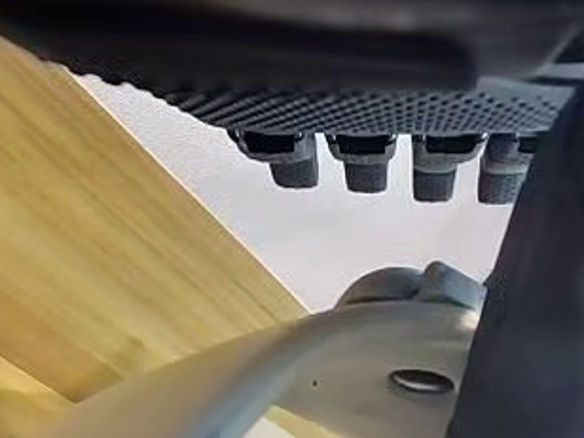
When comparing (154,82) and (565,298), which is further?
(154,82)

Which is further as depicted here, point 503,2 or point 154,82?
point 154,82

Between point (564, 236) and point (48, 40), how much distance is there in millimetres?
57

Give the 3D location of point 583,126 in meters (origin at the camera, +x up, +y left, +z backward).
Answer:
(0.010, -0.030, -0.054)

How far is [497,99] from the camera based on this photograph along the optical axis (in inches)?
2.71

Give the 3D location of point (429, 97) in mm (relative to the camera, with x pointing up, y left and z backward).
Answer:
(16, -18, -73)

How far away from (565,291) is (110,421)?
0.10m

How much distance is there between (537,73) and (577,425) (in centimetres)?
3.6

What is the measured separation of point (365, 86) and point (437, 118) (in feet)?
0.07

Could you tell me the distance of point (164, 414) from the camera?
0.375 feet

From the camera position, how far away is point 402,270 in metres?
0.12

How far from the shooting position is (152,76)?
69 millimetres

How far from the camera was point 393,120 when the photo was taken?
86 millimetres

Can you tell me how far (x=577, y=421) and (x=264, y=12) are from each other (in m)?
0.05

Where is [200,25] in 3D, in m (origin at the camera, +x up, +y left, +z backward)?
(0.018, 0.008, -0.057)

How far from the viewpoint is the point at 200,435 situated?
0.318ft

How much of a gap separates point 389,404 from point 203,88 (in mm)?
88

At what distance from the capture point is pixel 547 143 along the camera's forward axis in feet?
0.19

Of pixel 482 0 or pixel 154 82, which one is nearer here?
pixel 482 0

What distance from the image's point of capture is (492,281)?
0.06 m

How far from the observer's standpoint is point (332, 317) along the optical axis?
0.12 metres
